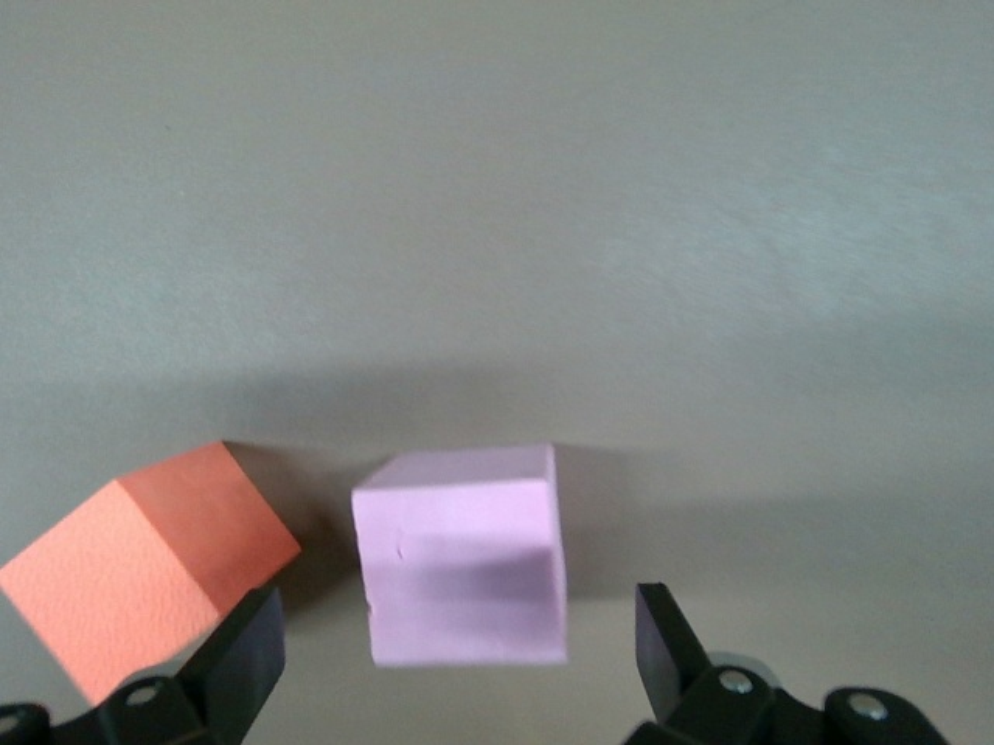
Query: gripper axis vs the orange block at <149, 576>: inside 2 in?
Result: no
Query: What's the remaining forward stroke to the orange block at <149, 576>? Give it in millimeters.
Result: 33 mm
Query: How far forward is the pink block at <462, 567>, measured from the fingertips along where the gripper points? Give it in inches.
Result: 1.0 in
